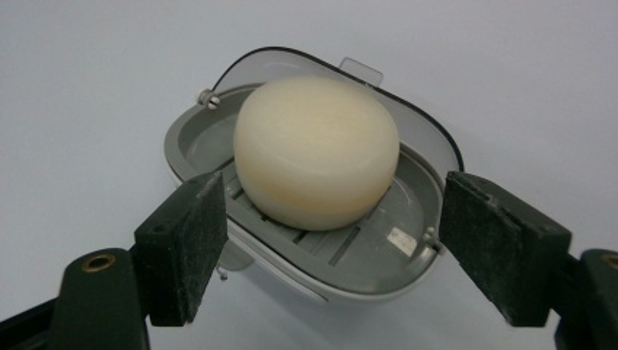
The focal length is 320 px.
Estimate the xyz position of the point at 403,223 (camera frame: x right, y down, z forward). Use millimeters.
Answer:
(41, 21, 136)

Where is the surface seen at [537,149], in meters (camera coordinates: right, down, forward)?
(0.125, -0.014, 0.172)

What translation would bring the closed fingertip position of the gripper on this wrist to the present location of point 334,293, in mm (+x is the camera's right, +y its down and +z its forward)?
(1, 37, 3)

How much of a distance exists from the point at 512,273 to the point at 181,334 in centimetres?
15.6

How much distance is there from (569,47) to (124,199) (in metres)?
0.290

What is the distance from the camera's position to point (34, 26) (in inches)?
10.76

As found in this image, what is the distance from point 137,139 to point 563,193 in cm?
25.4

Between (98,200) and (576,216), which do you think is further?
(98,200)

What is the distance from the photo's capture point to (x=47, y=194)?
0.207 m

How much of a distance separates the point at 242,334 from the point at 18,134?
22.2 centimetres

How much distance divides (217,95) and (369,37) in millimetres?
118

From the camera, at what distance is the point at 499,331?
0.144 metres

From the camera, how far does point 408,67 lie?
0.664ft

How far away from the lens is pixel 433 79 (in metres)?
0.197

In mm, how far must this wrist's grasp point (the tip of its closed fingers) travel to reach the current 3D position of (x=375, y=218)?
36

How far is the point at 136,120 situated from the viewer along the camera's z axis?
8.62 inches

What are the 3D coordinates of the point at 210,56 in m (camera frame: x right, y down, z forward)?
(-0.071, -0.087, 0.231)

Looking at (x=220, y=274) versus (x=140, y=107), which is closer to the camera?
(x=220, y=274)

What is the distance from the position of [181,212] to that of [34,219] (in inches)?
7.70

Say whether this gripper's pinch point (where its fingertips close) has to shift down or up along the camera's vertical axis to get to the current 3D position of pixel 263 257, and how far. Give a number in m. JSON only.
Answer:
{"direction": "down", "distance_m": 0.026}

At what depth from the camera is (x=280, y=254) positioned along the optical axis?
0.123 m

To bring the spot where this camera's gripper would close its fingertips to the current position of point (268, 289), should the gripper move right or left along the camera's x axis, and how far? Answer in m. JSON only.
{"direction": "left", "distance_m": 0.029}

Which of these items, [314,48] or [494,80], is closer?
[494,80]

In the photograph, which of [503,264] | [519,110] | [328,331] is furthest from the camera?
[519,110]

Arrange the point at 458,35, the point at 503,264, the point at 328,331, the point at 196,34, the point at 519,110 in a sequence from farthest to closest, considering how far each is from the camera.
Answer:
the point at 196,34, the point at 458,35, the point at 519,110, the point at 328,331, the point at 503,264

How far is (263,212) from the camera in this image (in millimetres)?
138

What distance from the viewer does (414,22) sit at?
215 mm
